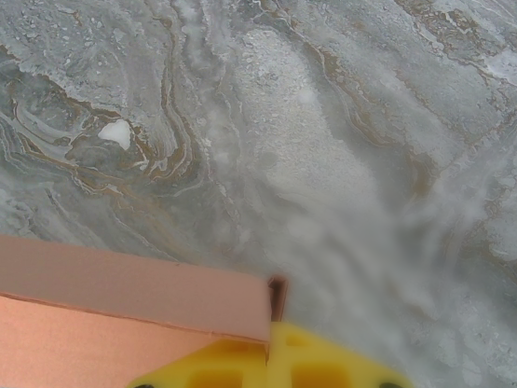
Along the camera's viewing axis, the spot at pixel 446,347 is 20.6 centimetres out.
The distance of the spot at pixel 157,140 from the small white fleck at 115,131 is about 2.8 centimetres.
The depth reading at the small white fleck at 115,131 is 23.4 centimetres.
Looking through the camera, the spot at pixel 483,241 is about 22.8 centimetres away.
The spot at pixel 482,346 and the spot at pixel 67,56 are 32.1 centimetres apart.
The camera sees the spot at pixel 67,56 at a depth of 24.9 centimetres.
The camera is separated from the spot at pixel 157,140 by 23.4 centimetres.
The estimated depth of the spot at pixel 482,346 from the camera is 20.7 centimetres.
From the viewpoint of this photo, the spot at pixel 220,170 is 23.1 centimetres away.
